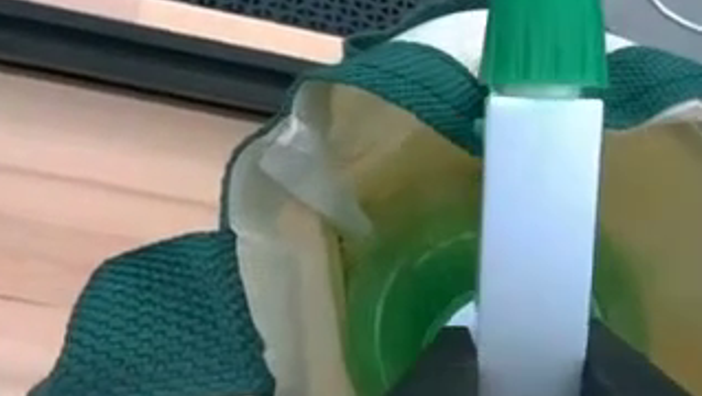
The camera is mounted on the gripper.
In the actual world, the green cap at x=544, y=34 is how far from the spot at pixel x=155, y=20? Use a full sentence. The 3D distance between the green cap at x=544, y=34 and the spot at pixel x=155, y=20 comes to 21.6 cm.
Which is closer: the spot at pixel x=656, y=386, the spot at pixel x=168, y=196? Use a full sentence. Checking the spot at pixel x=656, y=386 against the spot at pixel x=168, y=196, the one with less depth is the spot at pixel x=656, y=386.
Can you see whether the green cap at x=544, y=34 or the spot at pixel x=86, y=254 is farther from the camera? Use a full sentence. Of the pair the green cap at x=544, y=34 and the spot at pixel x=86, y=254, the one farther out is the spot at pixel x=86, y=254.
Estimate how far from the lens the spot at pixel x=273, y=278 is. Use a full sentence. From the look of it, the spot at pixel x=273, y=278 is 12.2 cm from the camera.
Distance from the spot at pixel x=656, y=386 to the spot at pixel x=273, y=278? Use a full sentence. A straight line from the spot at pixel x=273, y=278 to the spot at pixel x=656, y=386 would be 6.6 cm long.
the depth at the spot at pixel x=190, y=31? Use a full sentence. In camera coordinates, the spot at pixel x=190, y=31 has a depth of 27.7 cm.
